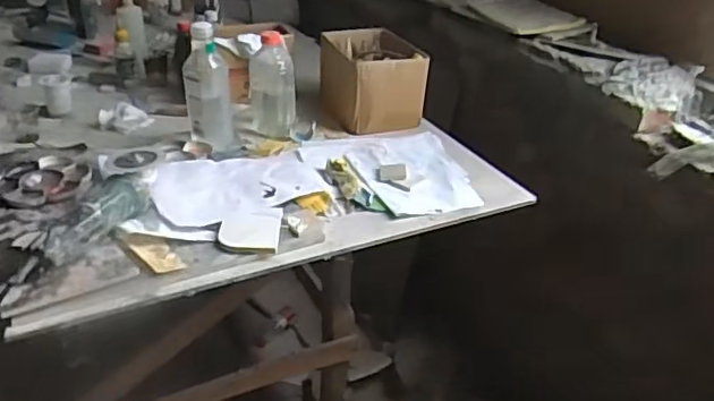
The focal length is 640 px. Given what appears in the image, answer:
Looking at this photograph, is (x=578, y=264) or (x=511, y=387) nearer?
(x=578, y=264)

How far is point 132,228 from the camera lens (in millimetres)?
1001

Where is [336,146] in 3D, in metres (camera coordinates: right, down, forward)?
(-0.043, -0.111, 1.323)

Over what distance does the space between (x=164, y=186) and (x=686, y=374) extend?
3.478ft

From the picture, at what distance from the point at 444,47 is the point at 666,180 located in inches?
26.78

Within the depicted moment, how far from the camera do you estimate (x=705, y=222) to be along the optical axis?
1.131 metres

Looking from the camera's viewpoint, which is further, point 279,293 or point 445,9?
point 279,293

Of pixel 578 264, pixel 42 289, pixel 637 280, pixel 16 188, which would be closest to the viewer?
pixel 42 289

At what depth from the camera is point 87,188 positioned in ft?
3.600

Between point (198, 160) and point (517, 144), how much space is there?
76.1 cm

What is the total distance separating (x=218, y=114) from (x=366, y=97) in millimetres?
302

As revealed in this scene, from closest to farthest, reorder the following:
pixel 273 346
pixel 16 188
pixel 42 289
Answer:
pixel 42 289, pixel 16 188, pixel 273 346

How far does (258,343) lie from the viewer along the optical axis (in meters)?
1.914

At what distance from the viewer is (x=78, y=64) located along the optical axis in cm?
165.0

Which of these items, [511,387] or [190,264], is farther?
[511,387]

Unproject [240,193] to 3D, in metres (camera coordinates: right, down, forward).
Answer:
(-0.200, -0.013, 1.105)

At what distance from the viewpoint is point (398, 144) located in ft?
4.346

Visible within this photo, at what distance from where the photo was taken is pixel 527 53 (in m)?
1.393

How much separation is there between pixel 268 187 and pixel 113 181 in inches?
9.87

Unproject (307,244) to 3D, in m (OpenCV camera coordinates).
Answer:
(-0.079, 0.070, 1.027)

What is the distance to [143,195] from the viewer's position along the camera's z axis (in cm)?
102.5

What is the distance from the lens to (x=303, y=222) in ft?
3.453

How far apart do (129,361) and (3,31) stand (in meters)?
1.103
